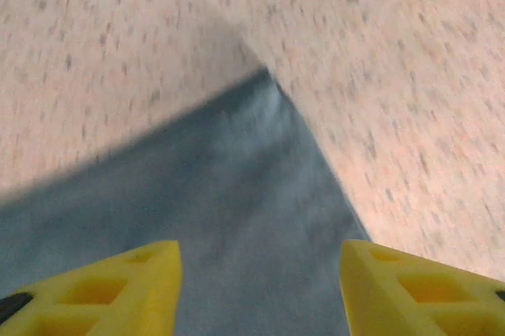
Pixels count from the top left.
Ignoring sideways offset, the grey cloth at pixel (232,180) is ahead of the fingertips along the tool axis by 6 cm.
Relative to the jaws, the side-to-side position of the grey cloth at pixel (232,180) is 1 cm to the left.
